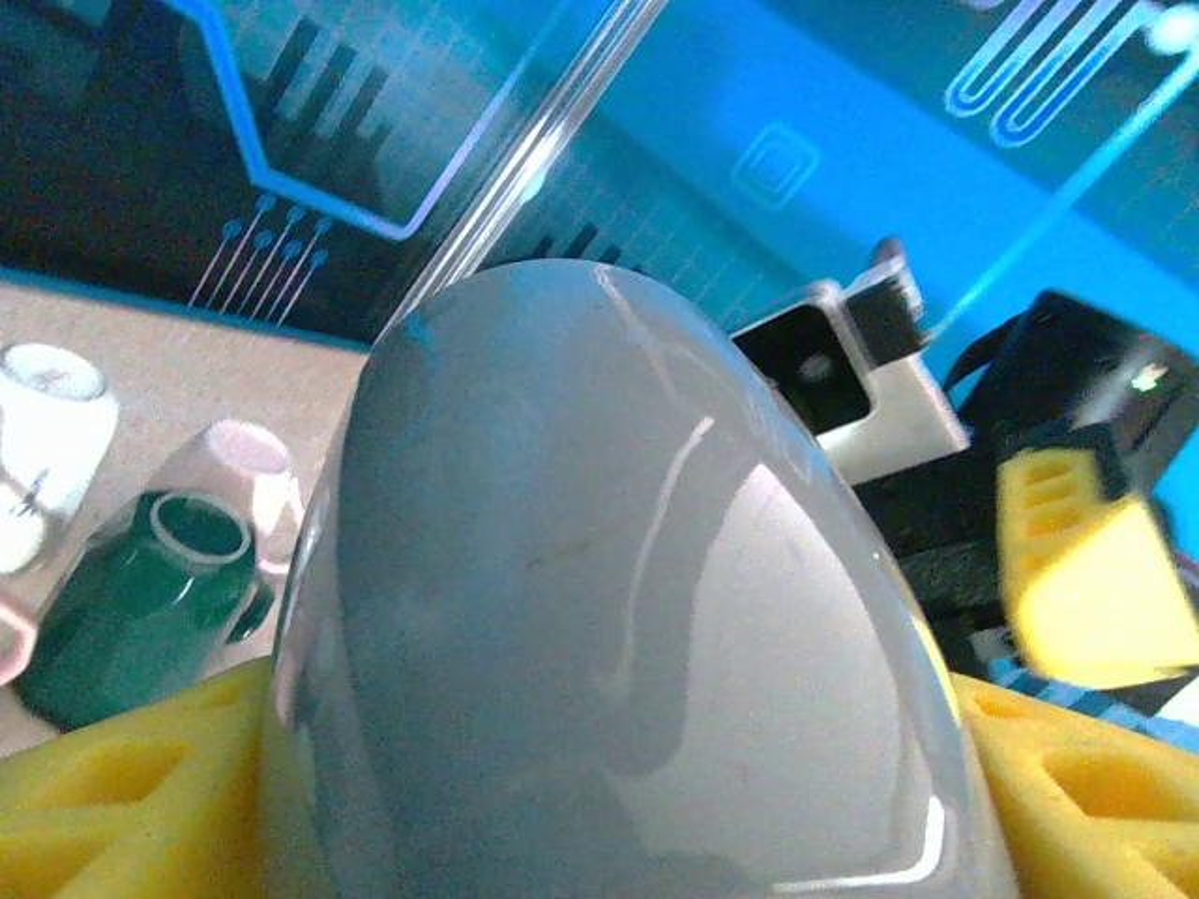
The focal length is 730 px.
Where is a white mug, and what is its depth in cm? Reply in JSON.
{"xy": [60, 411], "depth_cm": 35.3}
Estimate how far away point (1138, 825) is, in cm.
6.5
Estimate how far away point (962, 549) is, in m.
0.210
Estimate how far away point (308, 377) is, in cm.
77.0
